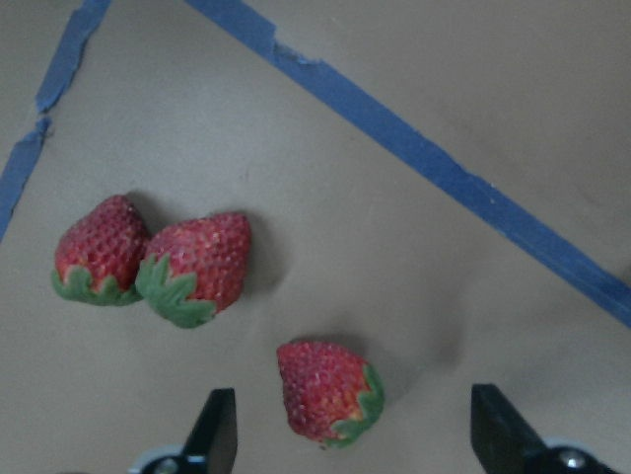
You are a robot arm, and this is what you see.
Input: What's the depth to point (552, 44)?
Options: 54.1 centimeters | 12.5 centimeters | 6.0 centimeters | 26.0 centimeters
Output: 12.5 centimeters
Input: How far back from the lens is point (546, 362)?
Options: 1.4 centimeters | 15.0 centimeters | 3.1 centimeters | 6.8 centimeters
Output: 15.0 centimeters
Input: Straight-line distance, point (546, 362) to point (377, 137)?
Options: 15.3 centimeters | 5.5 centimeters | 9.2 centimeters | 25.5 centimeters
Output: 9.2 centimeters
Input: Depth of point (377, 137) from the viewer?
Options: 4.9 centimeters | 8.3 centimeters | 2.9 centimeters | 14.0 centimeters
Output: 14.0 centimeters
Input: How far back from the lens is point (451, 160)?
Options: 131.4 centimeters | 13.8 centimeters | 62.0 centimeters | 29.2 centimeters
Output: 13.8 centimeters
Input: Please estimate how far point (552, 44) lies from point (204, 122).
Options: 4.8 centimeters | 50.1 centimeters | 22.9 centimeters | 10.5 centimeters
Output: 10.5 centimeters
Input: Report the depth value at point (57, 31).
Options: 14.8 centimeters | 31.6 centimeters | 6.9 centimeters
Output: 14.8 centimeters
